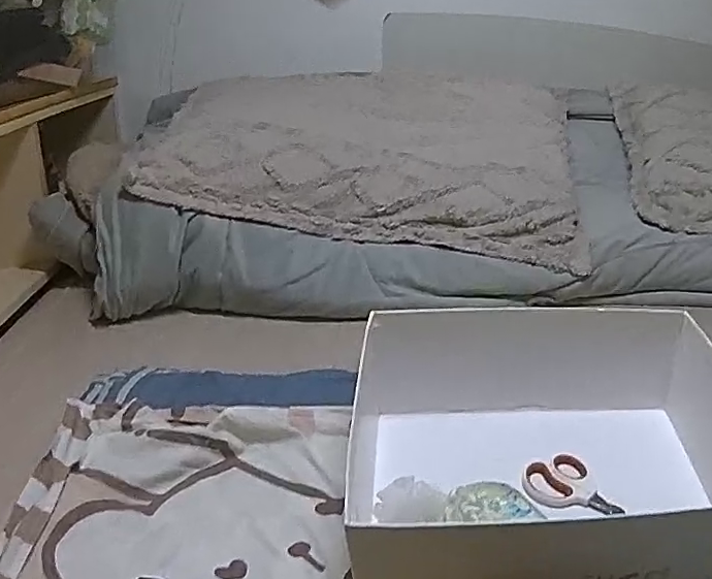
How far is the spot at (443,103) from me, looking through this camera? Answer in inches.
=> 42.4
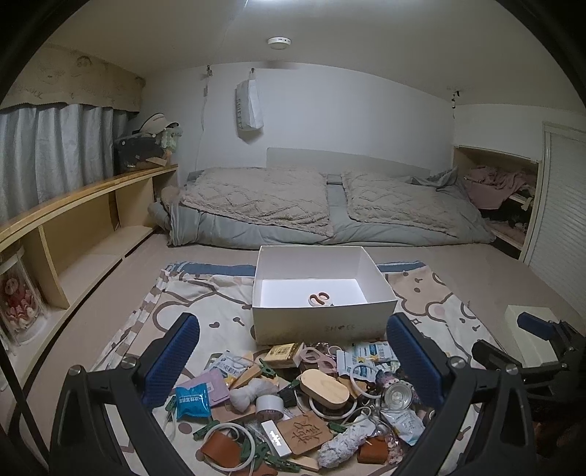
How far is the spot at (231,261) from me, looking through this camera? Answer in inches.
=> 32.4
